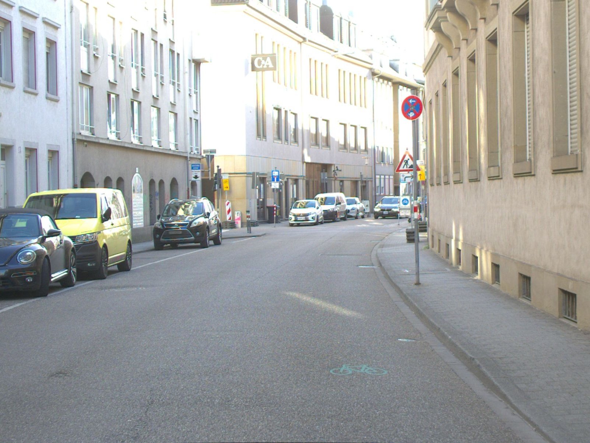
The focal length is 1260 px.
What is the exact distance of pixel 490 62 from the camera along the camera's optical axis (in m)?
21.5

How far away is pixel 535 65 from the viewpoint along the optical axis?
1740 cm

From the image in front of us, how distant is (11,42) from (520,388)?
24119mm

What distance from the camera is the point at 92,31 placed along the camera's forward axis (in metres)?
39.1

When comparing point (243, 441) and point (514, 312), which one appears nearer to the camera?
point (243, 441)

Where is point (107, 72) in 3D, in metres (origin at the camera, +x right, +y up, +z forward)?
(-6.08, 4.81, 40.94)

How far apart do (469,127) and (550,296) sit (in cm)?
1047

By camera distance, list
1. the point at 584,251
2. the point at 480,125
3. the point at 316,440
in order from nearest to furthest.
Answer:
the point at 316,440 → the point at 584,251 → the point at 480,125

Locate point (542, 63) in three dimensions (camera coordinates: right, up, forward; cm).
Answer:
(311, 197, 1594)

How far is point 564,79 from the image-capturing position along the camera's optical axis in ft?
48.2

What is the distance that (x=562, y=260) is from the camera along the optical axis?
15.1 metres

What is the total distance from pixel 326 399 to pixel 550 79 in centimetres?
731

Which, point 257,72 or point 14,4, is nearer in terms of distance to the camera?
point 14,4

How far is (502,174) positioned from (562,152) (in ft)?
15.9

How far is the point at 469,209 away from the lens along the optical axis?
2552 cm

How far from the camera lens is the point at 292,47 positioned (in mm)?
79812

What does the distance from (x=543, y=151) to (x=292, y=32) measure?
63.6m

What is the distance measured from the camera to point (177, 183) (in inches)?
2027

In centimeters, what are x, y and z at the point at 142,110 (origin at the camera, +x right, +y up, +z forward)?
(-551, 401, 4571)

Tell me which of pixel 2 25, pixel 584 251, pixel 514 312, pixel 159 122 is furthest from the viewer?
pixel 159 122

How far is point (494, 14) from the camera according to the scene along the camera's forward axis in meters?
20.2

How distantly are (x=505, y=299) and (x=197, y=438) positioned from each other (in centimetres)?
992

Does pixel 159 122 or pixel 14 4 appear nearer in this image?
pixel 14 4
